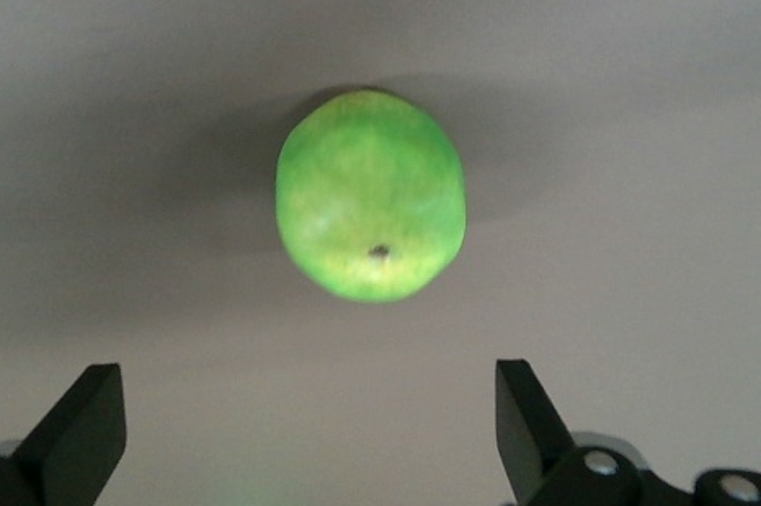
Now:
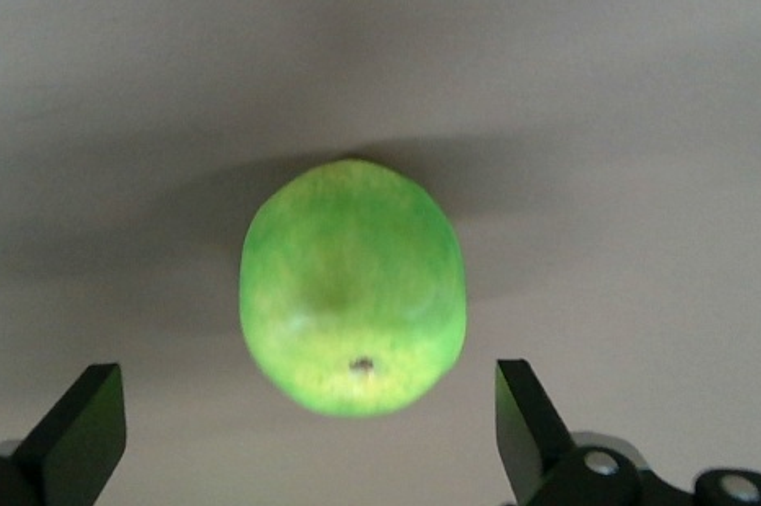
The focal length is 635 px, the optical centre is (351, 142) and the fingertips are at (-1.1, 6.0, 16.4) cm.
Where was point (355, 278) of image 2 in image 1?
[374, 177]
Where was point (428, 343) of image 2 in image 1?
[434, 233]
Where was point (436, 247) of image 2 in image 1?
[441, 154]
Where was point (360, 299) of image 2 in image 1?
[378, 195]
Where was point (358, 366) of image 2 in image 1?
[376, 252]
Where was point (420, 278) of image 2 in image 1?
[428, 178]
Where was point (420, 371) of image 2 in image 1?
[428, 257]
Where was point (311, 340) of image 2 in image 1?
[338, 229]
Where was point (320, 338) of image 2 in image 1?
[346, 227]
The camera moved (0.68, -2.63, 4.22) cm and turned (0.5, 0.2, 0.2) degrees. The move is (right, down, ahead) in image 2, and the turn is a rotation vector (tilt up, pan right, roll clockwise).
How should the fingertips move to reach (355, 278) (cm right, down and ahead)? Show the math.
Match in image 1: (374, 177)
Lens distortion: small
With the camera's turn undone = (374, 177) rotated by (-0.5, -0.2, -0.2) degrees = (372, 182)
Shift in y = 182 - 278 = -96 px
Pixels from centre = 182 - 142 = 40 px
Depth = (focal length * move down - pixels from centre * move ahead) / shift = (635 * (-2.63) - 40 * 4.22) / (-96) = (-1670.05 - 168.8) / (-96) = -1838.85 / (-96) = 19.2 cm
Right of the camera = (x - centre x) * depth / focal length = (355 - 351) * 19.2 / 635 = 0.1 cm
Down from the camera = (y - centre y) * depth / focal length = (278 - 142) * 19.2 / 635 = 4.1 cm
Offset = (right, down, depth) - fingertips = (0.1, 4.1, 19.2) - (-1.1, 6.0, 16.4) = (1.2, -1.9, 2.8) cm
Would the fingertips close on that exact spot? no
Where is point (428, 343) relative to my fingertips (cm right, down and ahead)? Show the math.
Match in image 1: (434, 233)
Lens distortion: small
With the camera's turn undone = (434, 233) rotated by (-0.5, -0.2, -0.2) degrees = (432, 238)
Shift in y = 238 - 343 = -105 px
Pixels from centre = 238 - 142 = 96 px
Depth = (focal length * move down - pixels from centre * move ahead) / shift = (635 * (-2.63) - 96 * 4.22) / (-105) = (-1670.05 - 405.12) / (-105) = -2075.17 / (-105) = 19.8 cm
Right of the camera = (x - centre x) * depth / focal length = (428 - 351) * 19.8 / 635 = 2.4 cm
Down from the camera = (y - centre y) * depth / focal length = (343 - 142) * 19.8 / 635 = 6.3 cm
Offset = (right, down, depth) - fingertips = (2.4, 6.3, 19.8) - (-1.1, 6.0, 16.4) = (3.5, 0.3, 3.4) cm
Would the fingertips close on that exact spot? no
